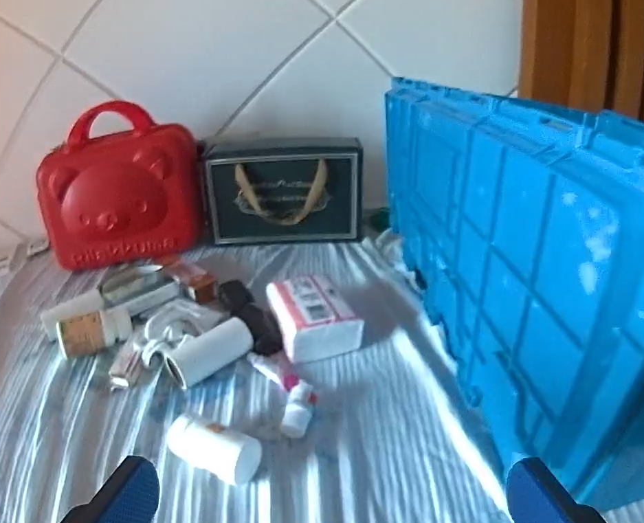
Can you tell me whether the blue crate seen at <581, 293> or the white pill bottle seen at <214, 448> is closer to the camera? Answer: The blue crate.
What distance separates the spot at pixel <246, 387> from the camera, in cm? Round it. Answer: About 45 centimetres.
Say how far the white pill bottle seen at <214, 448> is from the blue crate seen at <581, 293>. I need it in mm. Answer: About 301 millimetres.
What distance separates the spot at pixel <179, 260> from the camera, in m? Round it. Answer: About 0.68 metres.
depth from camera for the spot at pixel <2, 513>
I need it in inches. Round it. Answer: About 11 inches.
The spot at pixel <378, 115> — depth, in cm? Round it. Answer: About 93 centimetres.
